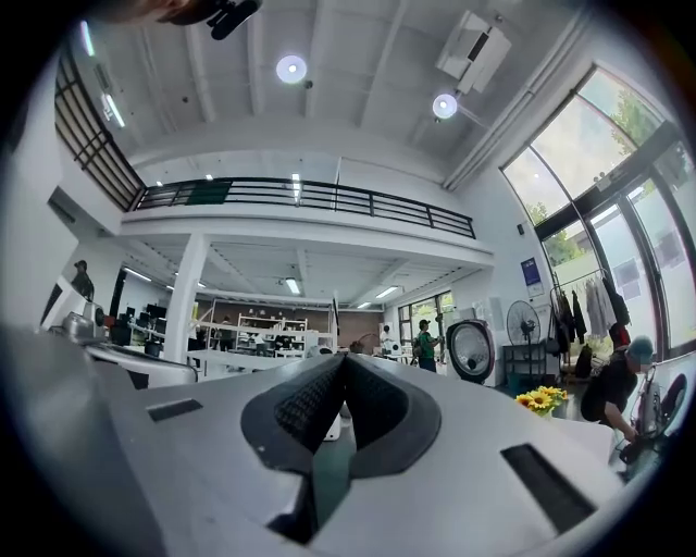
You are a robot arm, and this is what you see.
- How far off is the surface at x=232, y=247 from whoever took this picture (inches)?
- ~113.3 inches
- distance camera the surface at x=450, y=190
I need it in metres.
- ~3.872 metres
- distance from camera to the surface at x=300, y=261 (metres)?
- ~3.089 metres
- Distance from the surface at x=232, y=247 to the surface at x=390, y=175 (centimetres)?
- ~392.8 centimetres
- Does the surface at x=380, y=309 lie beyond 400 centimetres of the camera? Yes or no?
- yes
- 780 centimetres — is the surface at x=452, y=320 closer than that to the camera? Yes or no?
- yes
